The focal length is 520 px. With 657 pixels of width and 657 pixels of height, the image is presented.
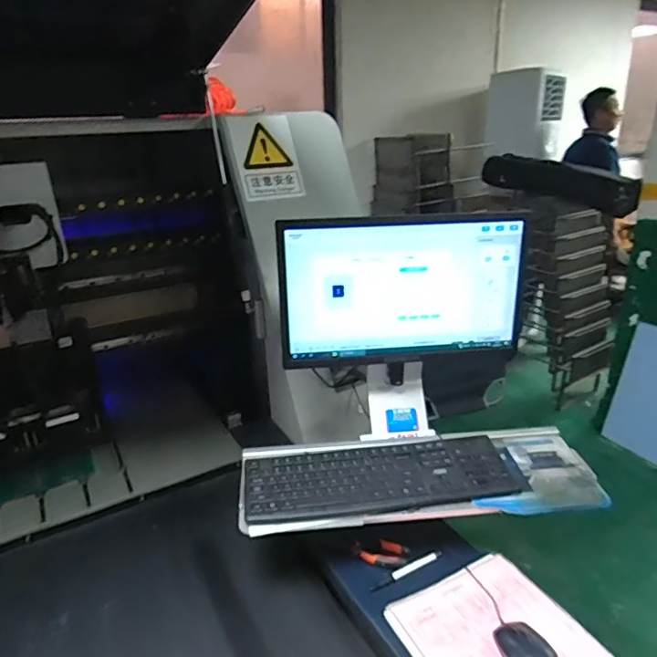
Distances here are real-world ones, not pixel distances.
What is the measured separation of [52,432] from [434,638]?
2.926 feet

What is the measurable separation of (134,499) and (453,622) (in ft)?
2.086

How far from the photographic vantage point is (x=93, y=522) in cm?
97.8

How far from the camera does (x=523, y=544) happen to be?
1.987 metres

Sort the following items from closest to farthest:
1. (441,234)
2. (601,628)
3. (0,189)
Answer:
1. (441,234)
2. (0,189)
3. (601,628)

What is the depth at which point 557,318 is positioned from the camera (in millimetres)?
2667

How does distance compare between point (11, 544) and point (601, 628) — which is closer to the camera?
point (11, 544)

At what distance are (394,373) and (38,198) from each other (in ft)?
2.867

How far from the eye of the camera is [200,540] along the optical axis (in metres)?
0.929

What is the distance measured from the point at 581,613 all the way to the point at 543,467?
1124mm

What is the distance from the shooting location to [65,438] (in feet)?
3.796

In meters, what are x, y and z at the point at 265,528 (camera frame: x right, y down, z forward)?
(-0.095, 0.305, 0.791)

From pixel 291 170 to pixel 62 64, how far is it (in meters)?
0.542

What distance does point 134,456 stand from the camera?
1.144 m

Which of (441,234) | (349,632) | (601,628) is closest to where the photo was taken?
(349,632)

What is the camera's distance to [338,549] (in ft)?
2.870

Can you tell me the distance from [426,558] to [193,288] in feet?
3.057

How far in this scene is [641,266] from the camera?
7.843ft

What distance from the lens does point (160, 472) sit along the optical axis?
1.082 m

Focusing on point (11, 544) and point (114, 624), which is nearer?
point (114, 624)

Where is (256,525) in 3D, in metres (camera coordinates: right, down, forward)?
(-0.109, 0.301, 0.794)

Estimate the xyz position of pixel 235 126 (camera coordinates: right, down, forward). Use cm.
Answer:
(-20.9, -45.5, 116.9)

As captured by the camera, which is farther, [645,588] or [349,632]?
[645,588]
